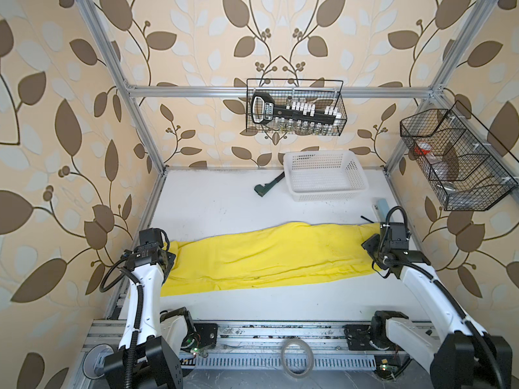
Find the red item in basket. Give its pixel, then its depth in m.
(417, 150), 0.836 m
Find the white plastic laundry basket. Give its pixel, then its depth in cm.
(323, 175), 120.7 cm
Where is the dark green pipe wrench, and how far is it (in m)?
(261, 190), 1.128 m
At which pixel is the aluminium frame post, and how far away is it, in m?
(482, 8), 0.719 m
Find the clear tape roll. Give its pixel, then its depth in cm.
(310, 357), 68.6 cm
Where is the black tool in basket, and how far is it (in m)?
(264, 110), 0.866 m
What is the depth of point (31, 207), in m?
0.576
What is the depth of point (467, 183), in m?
0.754
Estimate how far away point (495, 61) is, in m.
0.710
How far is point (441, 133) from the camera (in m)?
0.864
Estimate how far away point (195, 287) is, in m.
0.854
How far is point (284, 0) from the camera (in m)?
0.733
